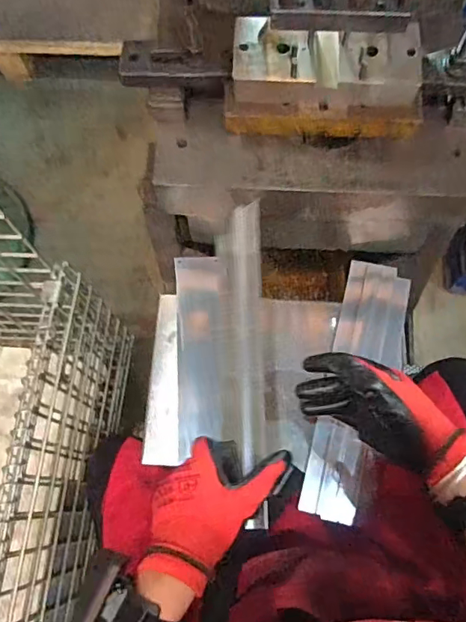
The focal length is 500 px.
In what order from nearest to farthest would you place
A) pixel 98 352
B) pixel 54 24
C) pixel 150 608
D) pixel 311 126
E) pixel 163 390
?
pixel 150 608 → pixel 311 126 → pixel 163 390 → pixel 98 352 → pixel 54 24

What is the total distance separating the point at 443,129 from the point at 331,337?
0.864 ft

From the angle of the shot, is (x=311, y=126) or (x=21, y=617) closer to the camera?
(x=311, y=126)

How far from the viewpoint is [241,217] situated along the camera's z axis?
0.543 metres

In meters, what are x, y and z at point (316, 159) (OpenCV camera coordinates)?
(0.092, -0.156, 0.560)

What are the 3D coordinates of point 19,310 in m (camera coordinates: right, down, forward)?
(-0.386, 0.010, 0.922)

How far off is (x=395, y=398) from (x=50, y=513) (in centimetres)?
57.7

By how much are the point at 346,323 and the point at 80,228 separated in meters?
0.883

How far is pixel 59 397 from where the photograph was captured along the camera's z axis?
31.12 inches

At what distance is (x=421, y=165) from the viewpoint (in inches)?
22.16

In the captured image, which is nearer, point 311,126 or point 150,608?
point 150,608

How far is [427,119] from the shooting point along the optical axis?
0.569m

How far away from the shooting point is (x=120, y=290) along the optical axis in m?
1.244

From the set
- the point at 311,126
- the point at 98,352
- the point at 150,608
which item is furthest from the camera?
the point at 98,352

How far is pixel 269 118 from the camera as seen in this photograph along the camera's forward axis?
1.812 feet

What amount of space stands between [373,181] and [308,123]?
0.305ft

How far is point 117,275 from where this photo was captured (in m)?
1.266

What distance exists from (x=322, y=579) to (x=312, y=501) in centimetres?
16.6

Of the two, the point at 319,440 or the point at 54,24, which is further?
the point at 54,24

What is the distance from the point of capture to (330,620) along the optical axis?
15.14 inches

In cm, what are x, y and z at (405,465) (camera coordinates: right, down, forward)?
(15.5, 14.2, 42.5)

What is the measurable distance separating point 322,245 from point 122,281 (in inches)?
28.00

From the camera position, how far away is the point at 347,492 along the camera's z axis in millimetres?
562
